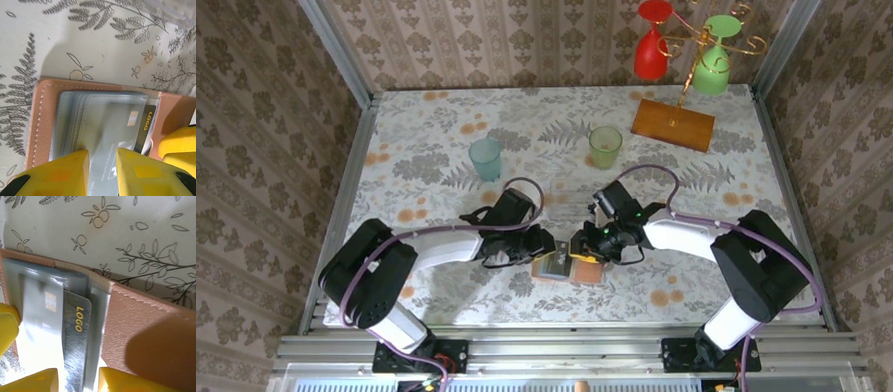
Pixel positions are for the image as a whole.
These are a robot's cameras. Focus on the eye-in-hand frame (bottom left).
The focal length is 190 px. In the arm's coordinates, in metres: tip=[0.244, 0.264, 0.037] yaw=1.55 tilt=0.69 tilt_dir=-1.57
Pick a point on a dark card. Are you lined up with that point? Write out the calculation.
Dark card: at (77, 339)
Spot straight below the gripper: (93, 362)
Offset right in the picture ~ -0.008 m
Offset up in the picture ~ 0.013 m
Picture right, in the arm's axes = (cos(yaw), sin(yaw)) = (cos(1.55), sin(1.55)) = (0.021, 1.000)
Picture up, in the arm's axes = (-sin(yaw), cos(yaw)) = (-1.000, 0.021)
Move = offset right * picture right + offset up * picture up = -0.008 * (0.021, 1.000) + 0.013 * (-1.000, 0.021) = (-0.013, -0.008) m
Goal = tip + move = (0.244, 0.264) + (-0.013, -0.008) = (0.231, 0.256) m
Distance to move = sqrt((-0.013)**2 + (-0.008)**2) = 0.015 m
Lined up (within 0.02 m)? 0.015 < 0.02, so yes
